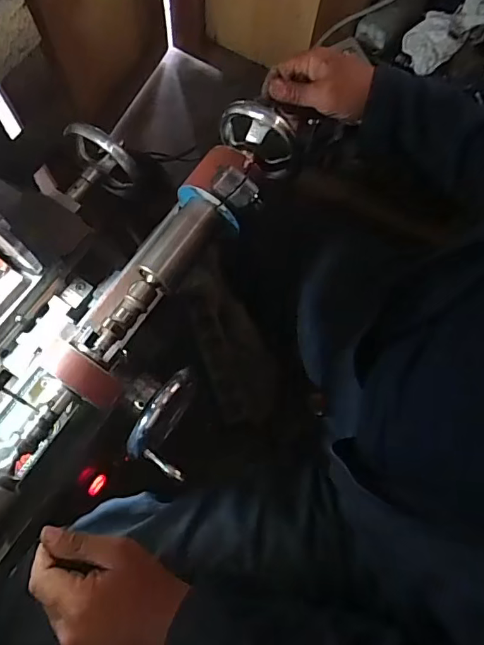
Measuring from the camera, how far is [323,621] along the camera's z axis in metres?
0.436

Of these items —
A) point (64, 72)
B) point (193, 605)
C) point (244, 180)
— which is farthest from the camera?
point (64, 72)

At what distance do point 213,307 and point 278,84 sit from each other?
557mm

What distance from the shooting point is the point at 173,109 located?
4.346 feet

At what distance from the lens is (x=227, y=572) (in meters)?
0.451

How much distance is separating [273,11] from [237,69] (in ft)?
0.728

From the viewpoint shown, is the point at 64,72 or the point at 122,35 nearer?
the point at 64,72

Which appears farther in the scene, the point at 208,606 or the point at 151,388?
the point at 151,388

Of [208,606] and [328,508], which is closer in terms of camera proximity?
[208,606]

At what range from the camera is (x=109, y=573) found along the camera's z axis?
40.1cm

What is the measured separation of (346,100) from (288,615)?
0.474 meters

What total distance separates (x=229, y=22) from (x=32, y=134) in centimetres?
76.6

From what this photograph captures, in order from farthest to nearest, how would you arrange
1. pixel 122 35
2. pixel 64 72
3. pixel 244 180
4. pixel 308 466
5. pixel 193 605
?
pixel 122 35 > pixel 64 72 > pixel 308 466 > pixel 244 180 > pixel 193 605

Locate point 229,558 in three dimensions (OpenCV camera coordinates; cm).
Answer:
(-1.3, 21.0, 46.1)

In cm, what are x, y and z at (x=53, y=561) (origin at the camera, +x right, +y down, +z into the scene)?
(-15.5, 19.3, 40.5)

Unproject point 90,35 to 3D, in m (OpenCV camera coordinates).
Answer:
(-0.378, -0.718, 1.143)

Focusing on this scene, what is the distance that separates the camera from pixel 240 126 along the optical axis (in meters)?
0.517

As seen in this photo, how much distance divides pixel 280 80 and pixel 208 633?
51.3cm

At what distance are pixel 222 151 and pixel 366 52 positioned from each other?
0.501m

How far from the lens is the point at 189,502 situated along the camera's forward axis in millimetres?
521

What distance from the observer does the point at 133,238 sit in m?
1.011

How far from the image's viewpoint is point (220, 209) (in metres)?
0.494

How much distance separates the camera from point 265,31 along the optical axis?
4.372 feet
